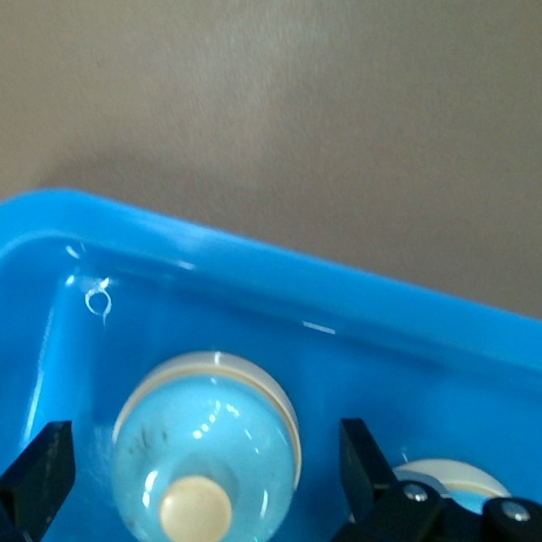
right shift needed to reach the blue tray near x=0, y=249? No.
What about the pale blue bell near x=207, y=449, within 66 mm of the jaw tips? Yes.
